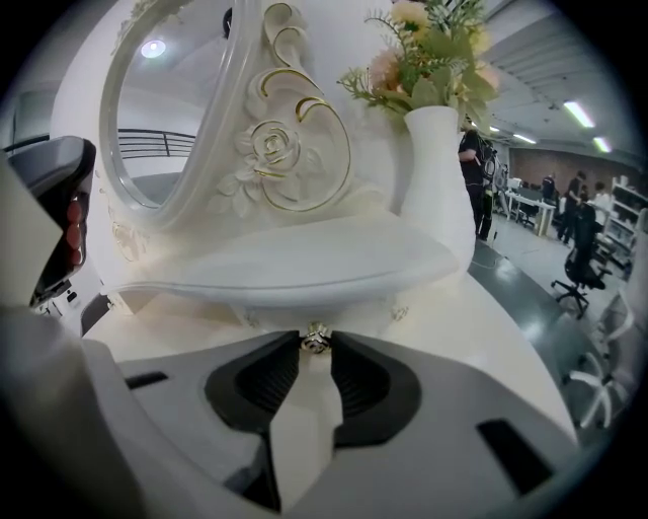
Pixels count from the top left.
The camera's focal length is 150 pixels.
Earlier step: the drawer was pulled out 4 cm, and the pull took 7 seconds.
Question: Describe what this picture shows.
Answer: A gripper with black fingers reaches toward a small metal knob on an ornate white dressing table with an oval mirror and a vase of flowers, with people and office furniture in the background.

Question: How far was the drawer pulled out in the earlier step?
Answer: The drawer was pulled out 4 cm.

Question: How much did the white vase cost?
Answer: The photo can't tell me that.

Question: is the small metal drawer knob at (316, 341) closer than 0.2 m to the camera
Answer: Yes

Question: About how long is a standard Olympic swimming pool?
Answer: 50 metres

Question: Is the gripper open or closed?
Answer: The gripper is at least partly open, with a gap between its two black fingers.

